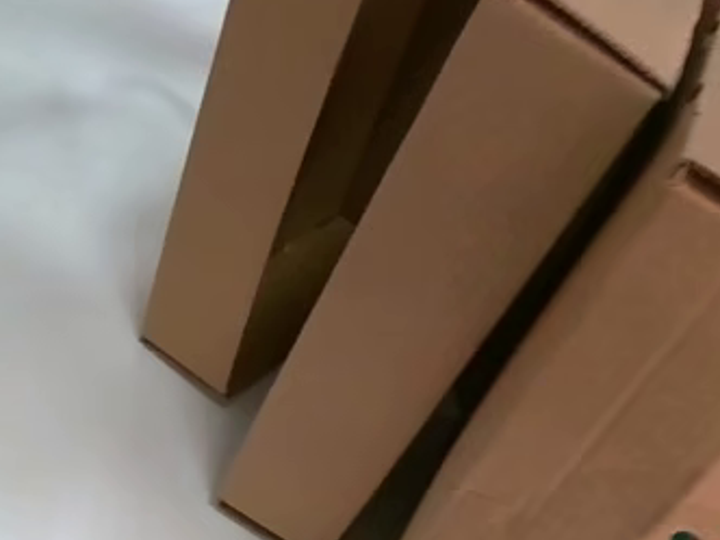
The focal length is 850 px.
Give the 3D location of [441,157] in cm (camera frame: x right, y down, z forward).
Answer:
(2.2, -3.1, 23.3)

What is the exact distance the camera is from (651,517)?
21.0 centimetres

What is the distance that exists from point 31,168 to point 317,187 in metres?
0.16

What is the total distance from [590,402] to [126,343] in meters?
0.24

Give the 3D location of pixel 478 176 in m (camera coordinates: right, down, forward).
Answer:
(0.032, -0.025, 0.231)

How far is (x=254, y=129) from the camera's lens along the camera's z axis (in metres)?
0.32

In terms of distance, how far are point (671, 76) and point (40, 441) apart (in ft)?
0.87

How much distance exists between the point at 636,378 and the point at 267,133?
0.17 m

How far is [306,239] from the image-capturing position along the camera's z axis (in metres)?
0.41

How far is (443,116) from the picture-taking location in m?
0.23

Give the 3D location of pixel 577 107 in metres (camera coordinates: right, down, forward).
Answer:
(0.054, -0.041, 0.211)

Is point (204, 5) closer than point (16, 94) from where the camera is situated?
No

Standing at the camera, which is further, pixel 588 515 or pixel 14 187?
pixel 14 187

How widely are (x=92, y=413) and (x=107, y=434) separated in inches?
0.45

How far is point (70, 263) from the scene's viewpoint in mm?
409

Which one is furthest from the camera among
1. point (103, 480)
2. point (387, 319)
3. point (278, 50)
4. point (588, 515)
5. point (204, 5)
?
point (204, 5)

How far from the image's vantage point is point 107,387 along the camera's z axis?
1.205ft

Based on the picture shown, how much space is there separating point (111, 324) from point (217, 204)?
0.09 m

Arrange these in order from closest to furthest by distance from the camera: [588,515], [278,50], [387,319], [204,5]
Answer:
1. [588,515]
2. [387,319]
3. [278,50]
4. [204,5]

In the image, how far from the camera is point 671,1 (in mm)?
259

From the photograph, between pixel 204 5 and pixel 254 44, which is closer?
pixel 254 44

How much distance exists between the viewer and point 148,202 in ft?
1.52

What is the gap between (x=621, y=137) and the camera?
0.685ft
